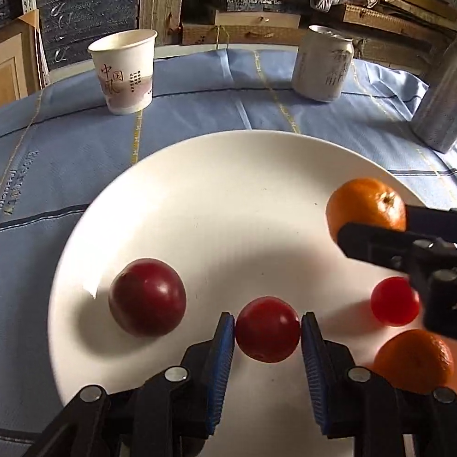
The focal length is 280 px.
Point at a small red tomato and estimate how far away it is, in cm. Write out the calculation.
Location: (267, 335)
Endpoints: (267, 296), (267, 363)
Apparent span = 363 - 296 = 67 px
Actual span ≈ 3.0 cm
Depth = focal length × actual span / apparent span = 280 × 3.0 / 67 = 12.5 cm
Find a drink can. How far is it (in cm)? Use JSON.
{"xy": [324, 68], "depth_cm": 26.9}
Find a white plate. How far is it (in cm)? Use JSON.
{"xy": [197, 206], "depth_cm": 18.6}
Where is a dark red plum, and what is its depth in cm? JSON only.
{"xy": [147, 296], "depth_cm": 11.8}
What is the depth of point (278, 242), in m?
0.185
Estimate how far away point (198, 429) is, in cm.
6.2
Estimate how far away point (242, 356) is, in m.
0.143
